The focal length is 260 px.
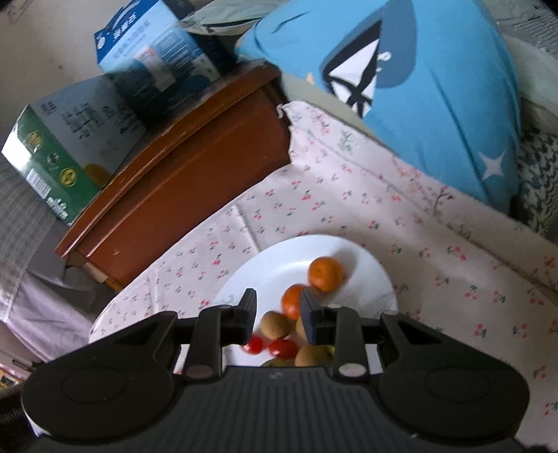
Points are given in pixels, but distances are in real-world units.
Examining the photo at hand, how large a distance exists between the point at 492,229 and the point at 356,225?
16.0cm

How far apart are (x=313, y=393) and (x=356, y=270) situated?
19.4 cm

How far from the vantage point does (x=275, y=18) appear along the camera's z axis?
20.4cm

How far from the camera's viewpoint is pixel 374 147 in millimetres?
201

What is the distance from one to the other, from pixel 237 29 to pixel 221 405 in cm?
49.9

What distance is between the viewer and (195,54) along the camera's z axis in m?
0.418

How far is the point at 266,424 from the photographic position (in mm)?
40

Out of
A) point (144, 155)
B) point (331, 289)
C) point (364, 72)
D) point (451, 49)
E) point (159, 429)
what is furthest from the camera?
point (144, 155)

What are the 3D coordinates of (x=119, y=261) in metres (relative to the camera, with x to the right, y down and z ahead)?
(-0.297, 0.052, 0.430)

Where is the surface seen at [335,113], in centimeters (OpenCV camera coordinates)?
(6.1, -12.2, 23.8)

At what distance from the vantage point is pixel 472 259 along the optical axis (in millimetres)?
158

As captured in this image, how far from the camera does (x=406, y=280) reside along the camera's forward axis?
0.209 meters

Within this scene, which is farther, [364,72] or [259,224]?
[259,224]

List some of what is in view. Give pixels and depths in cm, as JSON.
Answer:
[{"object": "plate", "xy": [363, 268], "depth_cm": 22.7}]

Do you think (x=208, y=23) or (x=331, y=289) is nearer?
(x=331, y=289)

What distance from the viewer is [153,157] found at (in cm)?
33.3

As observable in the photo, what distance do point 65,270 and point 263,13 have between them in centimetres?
73.5

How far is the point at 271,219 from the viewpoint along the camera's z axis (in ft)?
1.176
